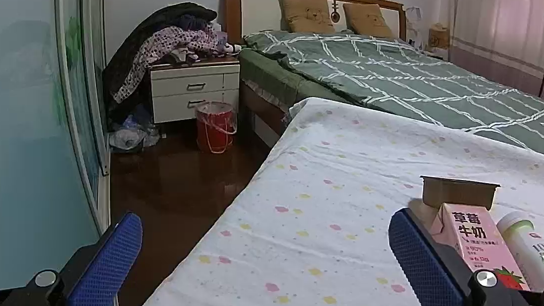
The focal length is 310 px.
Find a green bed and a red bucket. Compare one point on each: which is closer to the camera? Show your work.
Green bed: pixel (404, 86), depth ~ 144.5 cm
Red bucket: pixel (216, 126), depth ~ 184.6 cm
Depths: 144.5 < 184.6
Closer to the camera: green bed
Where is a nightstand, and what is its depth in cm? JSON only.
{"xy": [195, 89], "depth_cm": 193.5}
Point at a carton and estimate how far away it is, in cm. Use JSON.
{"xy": [476, 243], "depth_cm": 17.4}
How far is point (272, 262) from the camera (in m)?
0.215
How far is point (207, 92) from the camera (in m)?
1.977
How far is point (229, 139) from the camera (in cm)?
191.9
